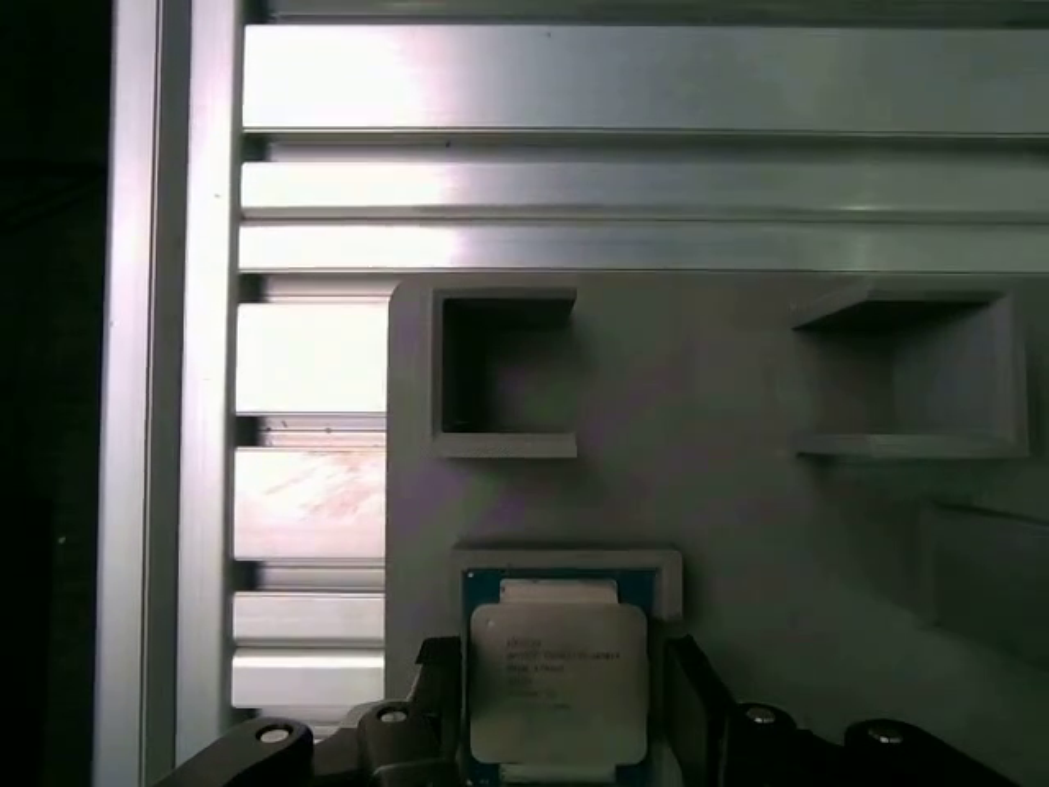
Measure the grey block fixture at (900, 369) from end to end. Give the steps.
Physical size ~ 4.8 cm
Endpoints: (810, 369), (1025, 369)
Size in the image = 1025 - 810 = 215 px
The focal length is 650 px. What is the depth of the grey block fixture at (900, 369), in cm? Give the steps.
Depth = focal length * physical size / size in the image = 650 * 4.8 / 215 = 14.5 cm
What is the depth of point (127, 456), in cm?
17.9
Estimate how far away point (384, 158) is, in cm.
18.4
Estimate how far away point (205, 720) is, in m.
0.18
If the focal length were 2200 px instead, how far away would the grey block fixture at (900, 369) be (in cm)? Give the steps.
Depth = focal length * physical size / size in the image = 2200 * 4.8 / 215 = 49.1 cm
